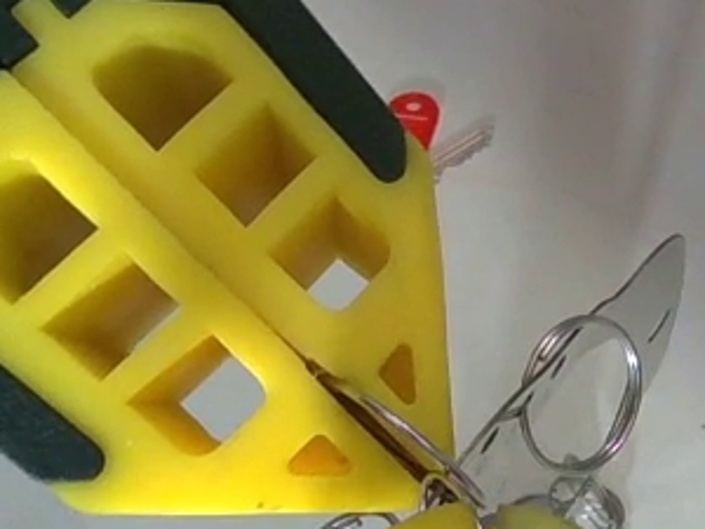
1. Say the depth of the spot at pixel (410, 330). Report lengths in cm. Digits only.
10.0
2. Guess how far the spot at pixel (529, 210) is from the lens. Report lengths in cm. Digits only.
32.1
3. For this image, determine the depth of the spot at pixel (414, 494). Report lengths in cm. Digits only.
10.2
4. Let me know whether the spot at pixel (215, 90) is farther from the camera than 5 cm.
Yes
